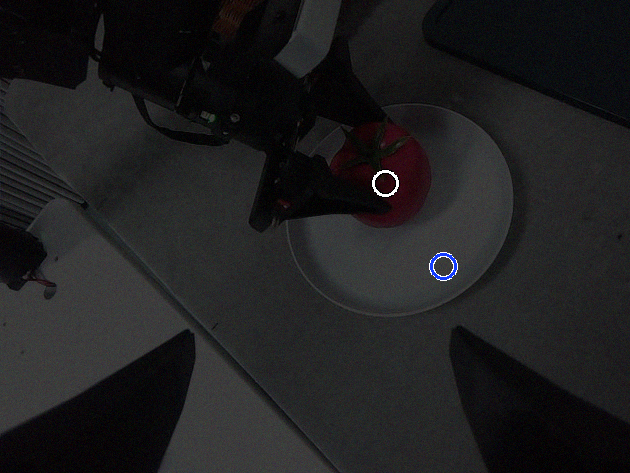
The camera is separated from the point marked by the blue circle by 34.5 cm.
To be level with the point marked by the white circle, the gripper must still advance 20.5 cm.
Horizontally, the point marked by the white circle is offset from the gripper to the right.
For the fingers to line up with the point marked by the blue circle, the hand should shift 9.3 cm right.
